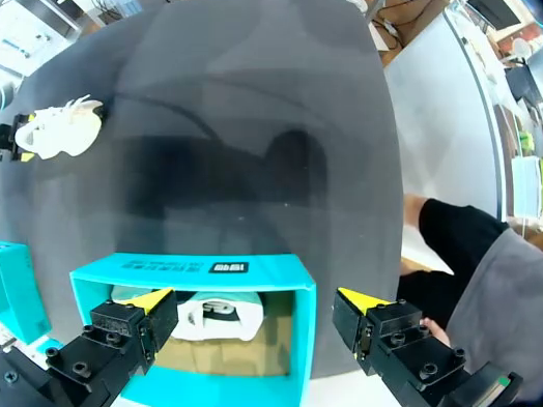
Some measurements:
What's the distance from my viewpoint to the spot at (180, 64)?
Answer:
0.361 metres.
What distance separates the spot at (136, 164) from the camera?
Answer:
0.361 metres.
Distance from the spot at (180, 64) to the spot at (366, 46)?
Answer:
0.422 metres.
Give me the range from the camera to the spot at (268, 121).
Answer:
0.376 metres.
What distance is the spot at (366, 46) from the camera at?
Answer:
0.385 metres.
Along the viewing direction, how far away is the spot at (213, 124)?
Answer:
0.370 metres.
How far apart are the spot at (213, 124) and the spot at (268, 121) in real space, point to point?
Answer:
0.099 metres.
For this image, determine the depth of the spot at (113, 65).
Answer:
0.347 metres.
